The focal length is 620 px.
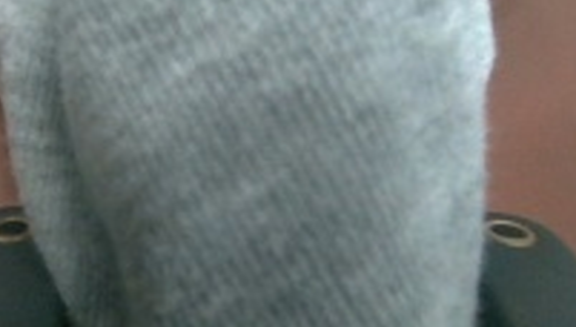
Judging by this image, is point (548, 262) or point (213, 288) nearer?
point (213, 288)

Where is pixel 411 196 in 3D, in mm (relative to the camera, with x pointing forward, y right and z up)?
(61, 11, -3)

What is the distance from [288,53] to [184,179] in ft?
0.047

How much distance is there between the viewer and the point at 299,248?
5.7 centimetres

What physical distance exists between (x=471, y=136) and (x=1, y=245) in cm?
5.7

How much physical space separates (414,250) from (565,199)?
10.1cm

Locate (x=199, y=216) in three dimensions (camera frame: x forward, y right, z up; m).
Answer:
(0.057, -0.008, -0.005)

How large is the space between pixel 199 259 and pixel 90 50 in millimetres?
22

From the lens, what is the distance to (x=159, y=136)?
0.056 metres

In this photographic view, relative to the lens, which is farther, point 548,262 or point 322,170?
point 548,262

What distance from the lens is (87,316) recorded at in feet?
0.212

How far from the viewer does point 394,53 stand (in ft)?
0.193

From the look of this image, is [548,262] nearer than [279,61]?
No

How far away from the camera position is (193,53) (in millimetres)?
55

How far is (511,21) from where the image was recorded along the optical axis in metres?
0.143

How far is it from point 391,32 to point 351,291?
0.077ft

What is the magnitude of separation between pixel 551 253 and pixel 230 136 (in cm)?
5.0

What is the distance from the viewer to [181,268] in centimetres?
5.7

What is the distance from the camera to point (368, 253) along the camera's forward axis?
59 mm

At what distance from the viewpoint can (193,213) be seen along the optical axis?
5.7 centimetres

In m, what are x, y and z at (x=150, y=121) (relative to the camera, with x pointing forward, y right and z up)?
(0.056, -0.013, 0.004)
